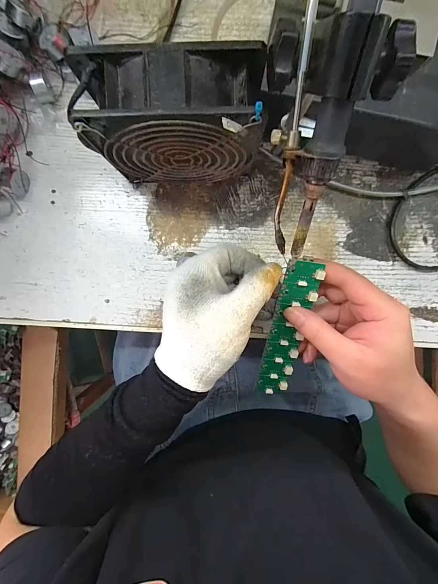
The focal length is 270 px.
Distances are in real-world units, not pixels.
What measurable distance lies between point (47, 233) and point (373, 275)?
341 mm

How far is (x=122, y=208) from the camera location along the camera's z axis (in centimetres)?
28.4

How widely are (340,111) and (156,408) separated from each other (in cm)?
22.8

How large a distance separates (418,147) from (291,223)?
14.1cm

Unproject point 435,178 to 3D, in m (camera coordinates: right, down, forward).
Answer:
(0.221, -0.116, 0.281)

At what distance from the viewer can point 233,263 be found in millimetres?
220

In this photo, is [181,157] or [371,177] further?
[371,177]

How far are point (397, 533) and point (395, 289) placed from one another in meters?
0.219

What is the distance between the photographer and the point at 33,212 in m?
0.283

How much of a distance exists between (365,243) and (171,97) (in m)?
0.228

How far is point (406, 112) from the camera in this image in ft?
0.695

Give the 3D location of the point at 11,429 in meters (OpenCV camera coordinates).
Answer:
(-0.392, 0.259, 0.520)

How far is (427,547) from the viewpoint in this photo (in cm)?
23.1

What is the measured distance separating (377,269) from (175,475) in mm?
322

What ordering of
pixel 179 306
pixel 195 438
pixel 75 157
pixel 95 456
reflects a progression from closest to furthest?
1. pixel 179 306
2. pixel 95 456
3. pixel 75 157
4. pixel 195 438

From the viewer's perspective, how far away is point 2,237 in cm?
28.1

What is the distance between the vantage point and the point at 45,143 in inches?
10.87

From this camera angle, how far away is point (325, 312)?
255 millimetres

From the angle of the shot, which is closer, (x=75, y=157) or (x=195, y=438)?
(x=75, y=157)

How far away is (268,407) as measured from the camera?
407mm

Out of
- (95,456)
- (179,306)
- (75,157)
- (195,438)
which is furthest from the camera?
(195,438)

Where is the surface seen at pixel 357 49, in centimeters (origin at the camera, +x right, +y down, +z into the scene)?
(6.5, -11.4, 12.9)

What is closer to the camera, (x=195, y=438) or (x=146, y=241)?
(x=146, y=241)
